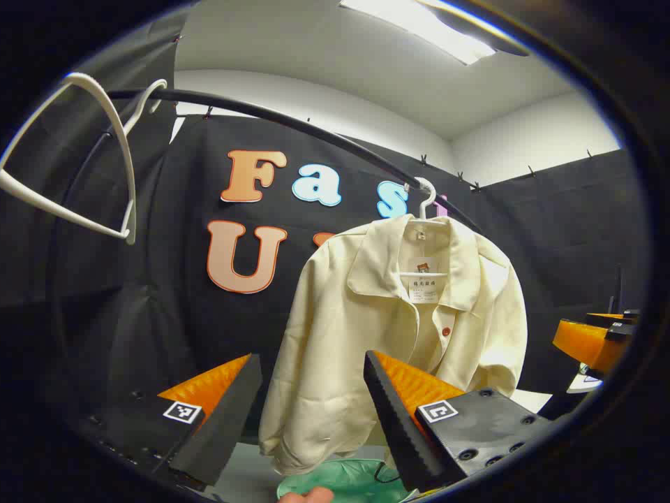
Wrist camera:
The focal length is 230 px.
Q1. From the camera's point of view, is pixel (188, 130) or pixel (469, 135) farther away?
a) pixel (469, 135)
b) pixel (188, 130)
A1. a)

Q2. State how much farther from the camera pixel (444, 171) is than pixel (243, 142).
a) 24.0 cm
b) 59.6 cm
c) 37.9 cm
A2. c)

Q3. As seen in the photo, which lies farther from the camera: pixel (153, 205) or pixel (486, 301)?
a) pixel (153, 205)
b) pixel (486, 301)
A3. a)

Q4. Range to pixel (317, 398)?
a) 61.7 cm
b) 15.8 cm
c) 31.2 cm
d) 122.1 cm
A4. c)

